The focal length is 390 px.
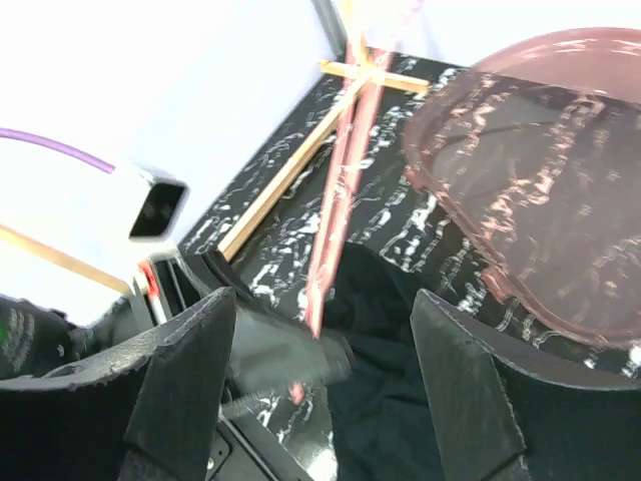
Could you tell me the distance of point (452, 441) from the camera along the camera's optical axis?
0.332 ft

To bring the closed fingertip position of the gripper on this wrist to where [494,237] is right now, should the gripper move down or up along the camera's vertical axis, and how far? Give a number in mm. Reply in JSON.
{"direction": "up", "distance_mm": 29}

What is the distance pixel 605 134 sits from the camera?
570 millimetres

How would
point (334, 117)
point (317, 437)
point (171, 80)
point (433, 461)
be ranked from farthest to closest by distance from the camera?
point (334, 117), point (171, 80), point (317, 437), point (433, 461)

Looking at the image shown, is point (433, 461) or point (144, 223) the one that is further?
point (433, 461)

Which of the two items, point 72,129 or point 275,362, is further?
point 72,129

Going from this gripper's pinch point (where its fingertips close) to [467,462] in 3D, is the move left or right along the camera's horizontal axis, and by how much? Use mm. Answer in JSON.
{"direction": "right", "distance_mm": 35}

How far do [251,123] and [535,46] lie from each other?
0.526 m

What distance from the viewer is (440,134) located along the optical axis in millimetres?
665

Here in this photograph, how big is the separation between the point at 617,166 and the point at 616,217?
0.083 m

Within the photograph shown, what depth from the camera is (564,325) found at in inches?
15.42

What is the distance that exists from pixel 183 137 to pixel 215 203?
0.145 meters

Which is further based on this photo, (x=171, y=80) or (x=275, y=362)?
(x=171, y=80)

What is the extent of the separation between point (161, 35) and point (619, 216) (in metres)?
0.729

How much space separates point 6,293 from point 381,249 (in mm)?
614

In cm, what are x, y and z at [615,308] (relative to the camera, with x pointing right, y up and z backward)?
(35.1, -7.6, -46.7)

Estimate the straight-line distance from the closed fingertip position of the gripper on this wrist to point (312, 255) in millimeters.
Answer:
513

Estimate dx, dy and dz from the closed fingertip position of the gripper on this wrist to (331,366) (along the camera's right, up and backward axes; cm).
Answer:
(0.6, -5.1, -7.8)

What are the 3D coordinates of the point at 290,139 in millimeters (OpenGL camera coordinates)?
(-69, 218, -814)

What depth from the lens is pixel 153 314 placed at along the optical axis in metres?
0.223

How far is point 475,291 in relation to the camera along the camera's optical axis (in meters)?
0.538

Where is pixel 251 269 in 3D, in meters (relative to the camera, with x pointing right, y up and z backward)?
(-0.129, -0.043, -0.698)

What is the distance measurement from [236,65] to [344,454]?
2.231 feet

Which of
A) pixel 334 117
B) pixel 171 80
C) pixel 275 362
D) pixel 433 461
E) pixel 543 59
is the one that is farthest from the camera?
pixel 334 117

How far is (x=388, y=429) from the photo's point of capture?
0.429 m

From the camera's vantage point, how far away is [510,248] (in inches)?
21.52

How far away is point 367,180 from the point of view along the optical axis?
69.3cm
